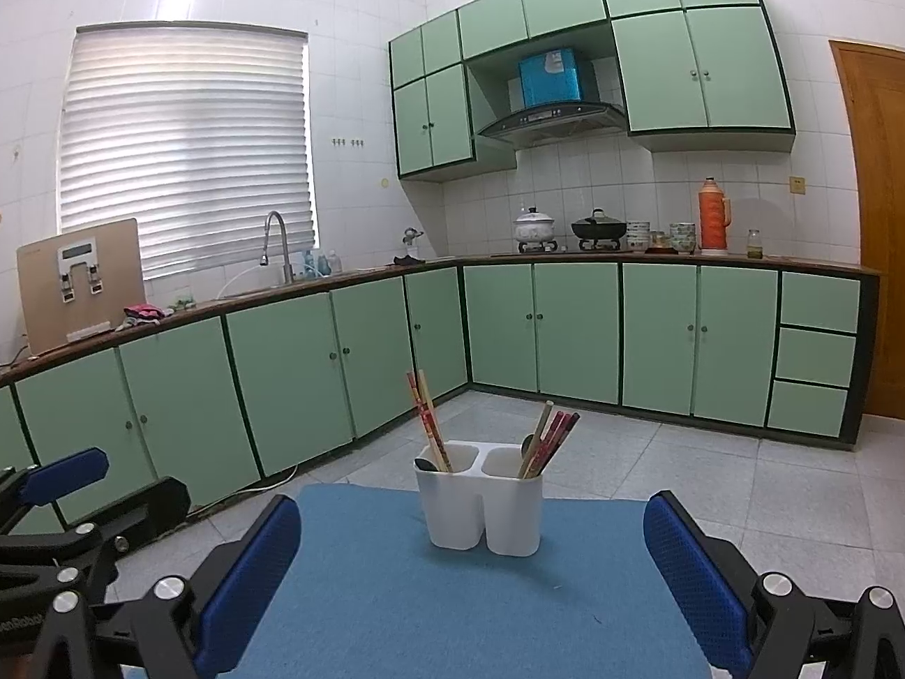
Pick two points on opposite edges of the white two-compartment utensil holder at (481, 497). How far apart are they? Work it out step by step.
Physical size ≈ 14.4 cm
Opposite edges: (419, 494), (542, 501)
Size in the image = √((542 − 419)² + (501 − 494)²) = 123 px
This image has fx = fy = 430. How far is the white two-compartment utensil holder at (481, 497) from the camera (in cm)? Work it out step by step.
Depth = focal length × physical size ÷ size in the image = 430 × 14.4 ÷ 123 = 50.3 cm
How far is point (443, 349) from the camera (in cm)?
237.0
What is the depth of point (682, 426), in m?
1.84
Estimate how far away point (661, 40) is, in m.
1.37
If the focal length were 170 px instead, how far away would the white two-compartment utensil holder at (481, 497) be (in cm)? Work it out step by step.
Depth = focal length × physical size ÷ size in the image = 170 × 14.4 ÷ 123 = 19.9 cm
